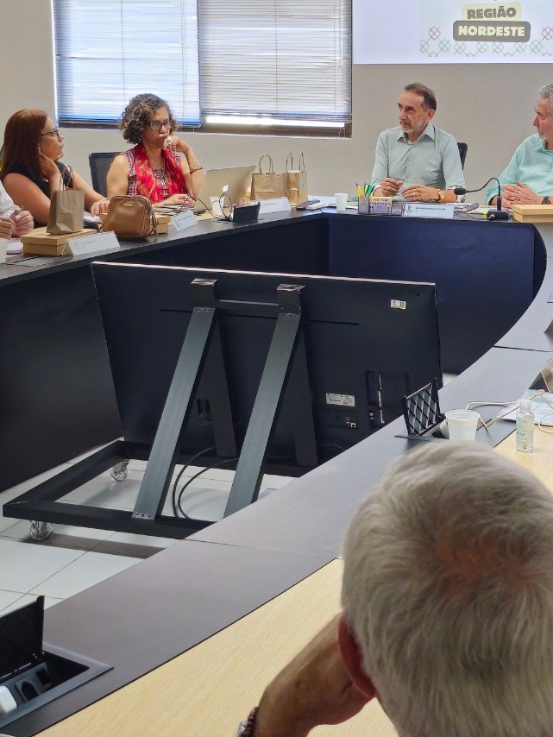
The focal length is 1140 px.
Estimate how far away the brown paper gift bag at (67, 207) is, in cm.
421.1
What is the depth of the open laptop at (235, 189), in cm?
511.3
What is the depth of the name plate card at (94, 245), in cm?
423.4
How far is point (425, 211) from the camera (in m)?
5.160
